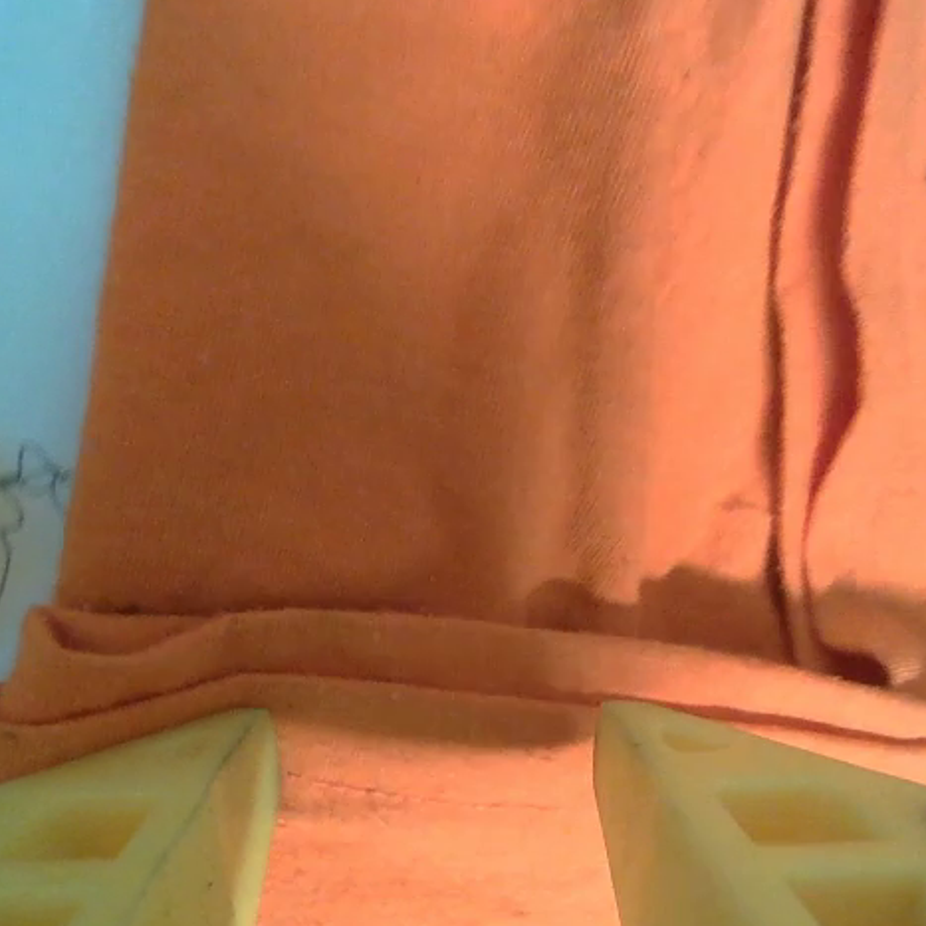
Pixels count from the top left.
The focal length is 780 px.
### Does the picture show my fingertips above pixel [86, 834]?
Yes.

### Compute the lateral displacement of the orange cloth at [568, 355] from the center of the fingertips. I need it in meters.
Probably 0.017 m to the right.

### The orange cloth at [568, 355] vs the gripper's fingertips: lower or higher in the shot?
The orange cloth at [568, 355] is higher in the shot.

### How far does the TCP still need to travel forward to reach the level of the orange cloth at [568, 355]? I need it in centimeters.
2.4 cm.

